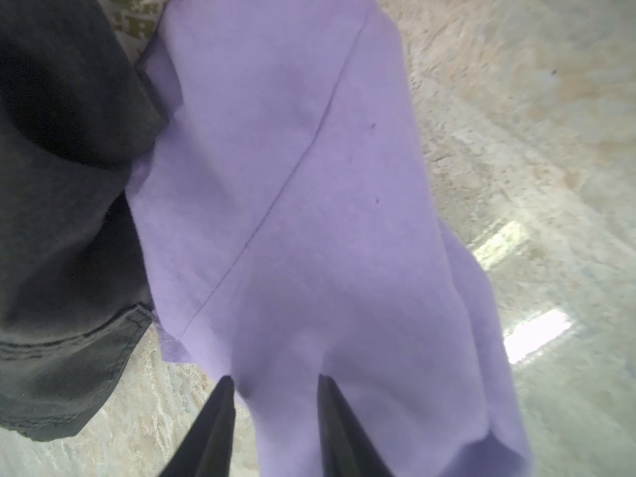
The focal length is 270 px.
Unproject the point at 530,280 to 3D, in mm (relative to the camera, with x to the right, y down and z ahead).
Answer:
(87, 17, 128)

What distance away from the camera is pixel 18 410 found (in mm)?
126

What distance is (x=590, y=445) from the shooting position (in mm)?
130

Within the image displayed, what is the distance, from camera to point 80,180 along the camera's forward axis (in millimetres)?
75

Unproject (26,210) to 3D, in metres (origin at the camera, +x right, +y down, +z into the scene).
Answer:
(-0.082, -0.008, 0.063)

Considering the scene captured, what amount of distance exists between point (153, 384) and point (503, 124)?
27.3cm

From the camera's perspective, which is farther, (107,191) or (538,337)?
(538,337)

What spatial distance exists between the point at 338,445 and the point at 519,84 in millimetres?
139

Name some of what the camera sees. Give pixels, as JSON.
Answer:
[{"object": "lavender cloth", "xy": [307, 207]}]

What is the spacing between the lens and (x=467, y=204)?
130 mm

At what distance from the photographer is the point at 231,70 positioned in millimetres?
93

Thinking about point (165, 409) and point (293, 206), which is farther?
point (165, 409)

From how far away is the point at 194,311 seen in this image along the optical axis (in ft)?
0.34

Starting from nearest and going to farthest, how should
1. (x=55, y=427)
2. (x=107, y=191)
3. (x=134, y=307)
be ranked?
(x=107, y=191) → (x=134, y=307) → (x=55, y=427)

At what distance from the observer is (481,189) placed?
5.04 inches

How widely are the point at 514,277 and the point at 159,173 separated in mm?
157

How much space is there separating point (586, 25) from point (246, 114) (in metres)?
0.13

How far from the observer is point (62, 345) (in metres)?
0.09
